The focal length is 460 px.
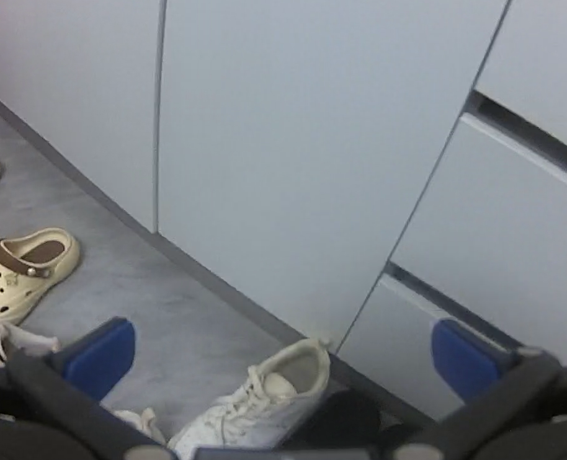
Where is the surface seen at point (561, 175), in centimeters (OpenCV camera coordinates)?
(21.9, -4.2, 31.9)

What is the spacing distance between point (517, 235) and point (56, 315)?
0.671 metres

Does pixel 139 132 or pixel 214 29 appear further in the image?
pixel 139 132

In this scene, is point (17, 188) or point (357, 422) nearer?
point (357, 422)

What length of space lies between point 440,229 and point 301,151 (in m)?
0.160

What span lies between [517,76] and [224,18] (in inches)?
11.34

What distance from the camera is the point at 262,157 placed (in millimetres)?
512

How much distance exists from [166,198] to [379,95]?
0.391m

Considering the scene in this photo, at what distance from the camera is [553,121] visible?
0.302 meters

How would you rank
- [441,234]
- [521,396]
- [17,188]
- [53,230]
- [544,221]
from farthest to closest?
[17,188] → [53,230] → [441,234] → [544,221] → [521,396]

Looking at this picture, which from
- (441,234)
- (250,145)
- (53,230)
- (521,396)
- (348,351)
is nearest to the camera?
(521,396)

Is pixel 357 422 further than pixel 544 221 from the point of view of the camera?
Yes

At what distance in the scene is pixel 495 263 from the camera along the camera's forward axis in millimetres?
401

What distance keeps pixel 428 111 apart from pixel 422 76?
0.031 meters

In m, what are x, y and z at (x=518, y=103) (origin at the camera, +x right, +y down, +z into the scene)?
(0.179, -0.095, 0.313)

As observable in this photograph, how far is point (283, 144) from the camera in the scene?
484 mm

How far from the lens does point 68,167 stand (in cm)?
90.5

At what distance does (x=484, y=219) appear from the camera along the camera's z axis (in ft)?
1.264

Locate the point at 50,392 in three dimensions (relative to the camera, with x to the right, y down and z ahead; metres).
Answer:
(-0.045, 0.031, 0.078)

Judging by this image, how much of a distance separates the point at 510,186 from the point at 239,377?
486 mm

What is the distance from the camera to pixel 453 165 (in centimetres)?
37.8

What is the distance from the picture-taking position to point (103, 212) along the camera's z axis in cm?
86.0

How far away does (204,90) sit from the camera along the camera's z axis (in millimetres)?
510
